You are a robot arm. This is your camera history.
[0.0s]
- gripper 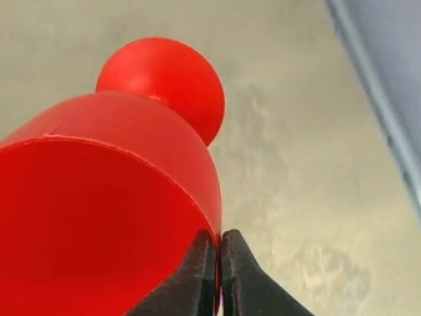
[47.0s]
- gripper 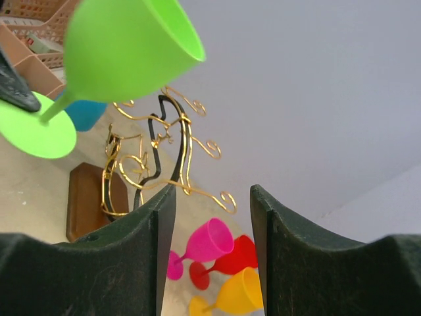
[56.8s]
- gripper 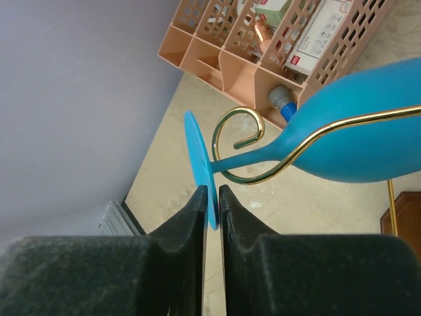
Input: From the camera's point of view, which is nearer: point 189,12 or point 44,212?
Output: From the camera's viewpoint, the closer of point 189,12 and point 44,212 is point 189,12.
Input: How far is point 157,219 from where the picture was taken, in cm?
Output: Measured from the camera, point 157,219 is 61.5cm away.
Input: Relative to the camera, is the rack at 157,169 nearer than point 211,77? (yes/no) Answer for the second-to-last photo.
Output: yes
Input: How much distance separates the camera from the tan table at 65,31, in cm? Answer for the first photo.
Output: The camera is separated from the tan table at 65,31 by 54.2cm.
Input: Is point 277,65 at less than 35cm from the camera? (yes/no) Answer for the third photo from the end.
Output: no
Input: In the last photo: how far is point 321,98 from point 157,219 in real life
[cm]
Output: The distance from point 157,219 to point 321,98 is 52.1cm.
